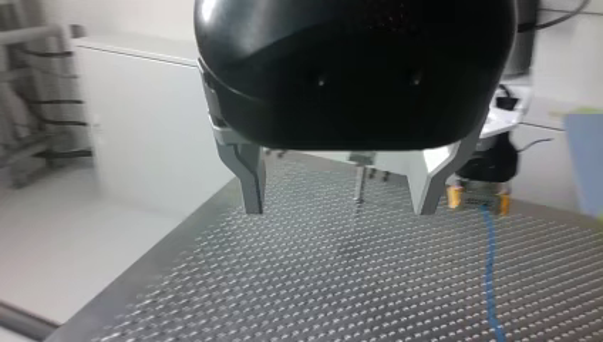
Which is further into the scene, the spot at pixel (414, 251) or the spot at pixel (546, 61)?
spot at pixel (546, 61)

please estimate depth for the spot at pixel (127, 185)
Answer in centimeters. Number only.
192

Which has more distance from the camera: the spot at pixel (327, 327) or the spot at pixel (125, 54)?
spot at pixel (125, 54)

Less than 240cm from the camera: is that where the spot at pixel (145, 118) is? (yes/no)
yes

